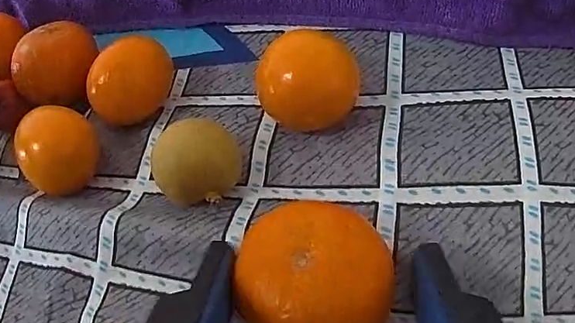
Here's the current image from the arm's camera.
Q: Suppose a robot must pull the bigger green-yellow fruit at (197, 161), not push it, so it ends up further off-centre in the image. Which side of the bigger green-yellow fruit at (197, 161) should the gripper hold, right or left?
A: left
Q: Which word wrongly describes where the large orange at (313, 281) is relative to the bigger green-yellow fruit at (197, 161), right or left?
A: left
